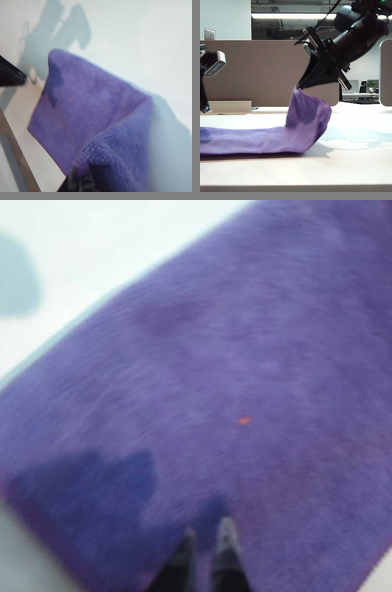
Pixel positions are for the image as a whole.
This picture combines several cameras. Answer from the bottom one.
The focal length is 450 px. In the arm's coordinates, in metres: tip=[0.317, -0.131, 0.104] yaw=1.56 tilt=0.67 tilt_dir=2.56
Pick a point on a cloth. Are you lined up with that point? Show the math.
Cloth: pixel (302, 370)
Going straight down, the gripper lands at: (149, 492)
Error right in the picture ≈ 0.058 m
Error up in the picture ≈ 0.043 m
Picture right, in the arm's axes = (cos(yaw), sin(yaw)) = (cos(1.56), sin(1.56)) = (0.011, 1.000)
Picture up, in the arm's axes = (-sin(yaw), cos(yaw)) = (-1.000, 0.011)
Move = error right · picture right + error up · picture up = 0.058 · (0.011, 1.000) + 0.043 · (-1.000, 0.011) = (-0.042, 0.058) m
Goal = tip + move = (0.317, -0.131) + (-0.042, 0.058) = (0.275, -0.073) m
Length of the move = √((-0.042)² + 0.058²) = 0.072 m
Lined up (within 0.02 m)? 0.072 ≥ 0.02, so no
